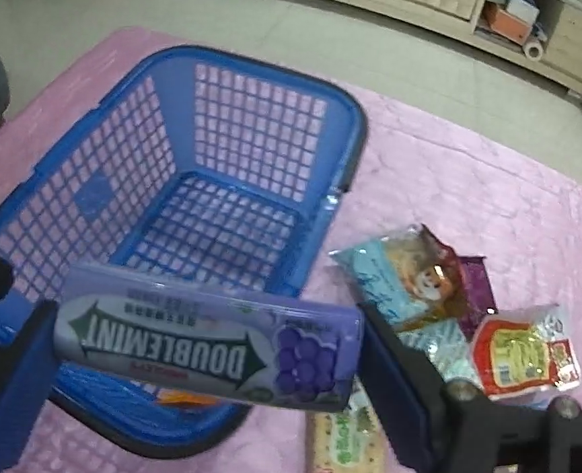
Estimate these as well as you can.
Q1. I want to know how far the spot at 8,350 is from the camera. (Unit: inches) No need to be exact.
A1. The spot at 8,350 has a depth from the camera of 3 in.

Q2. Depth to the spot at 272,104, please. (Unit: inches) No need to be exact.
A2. The spot at 272,104 sits 12 in from the camera.

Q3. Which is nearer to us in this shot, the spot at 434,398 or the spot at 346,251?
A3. Weighing the spot at 434,398 against the spot at 346,251 for camera distance, the nearer is the spot at 434,398.

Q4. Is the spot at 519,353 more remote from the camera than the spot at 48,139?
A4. no

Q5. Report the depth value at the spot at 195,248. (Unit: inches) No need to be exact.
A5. The distance between the lens and the spot at 195,248 is 14 in.

